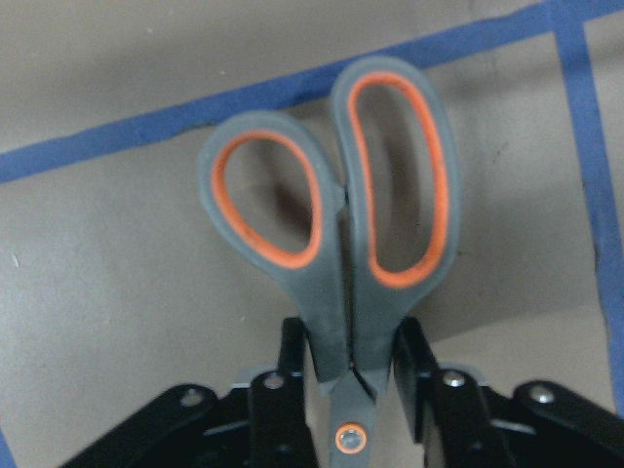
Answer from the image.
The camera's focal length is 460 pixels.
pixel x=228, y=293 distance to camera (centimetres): 17
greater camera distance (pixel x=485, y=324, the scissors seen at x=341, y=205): pixel x=485, y=324
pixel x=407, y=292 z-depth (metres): 0.14
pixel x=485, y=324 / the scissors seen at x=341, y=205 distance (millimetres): 76
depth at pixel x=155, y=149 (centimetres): 16
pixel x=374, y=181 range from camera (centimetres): 16
